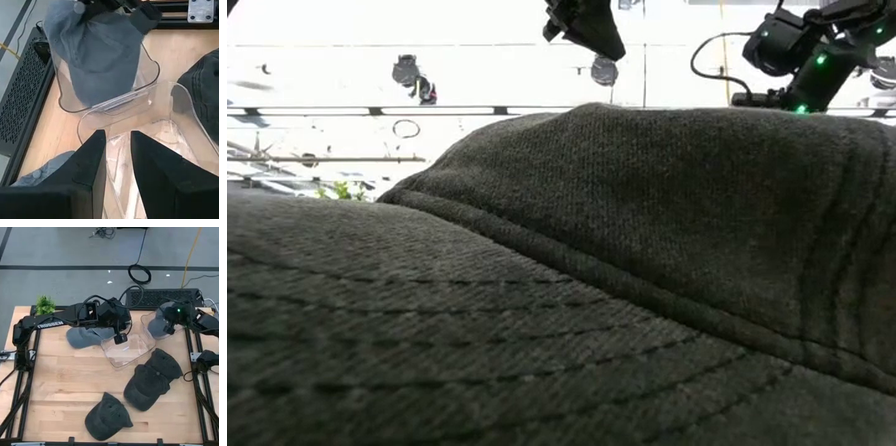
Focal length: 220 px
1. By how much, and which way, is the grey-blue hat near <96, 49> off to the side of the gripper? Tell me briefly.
I'd say 0.8 centimeters to the left.
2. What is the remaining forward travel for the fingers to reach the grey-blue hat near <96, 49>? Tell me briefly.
The grey-blue hat near <96, 49> is 26.1 centimeters ahead.
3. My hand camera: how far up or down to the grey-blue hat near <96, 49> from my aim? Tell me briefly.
Should be 0.9 centimeters up.
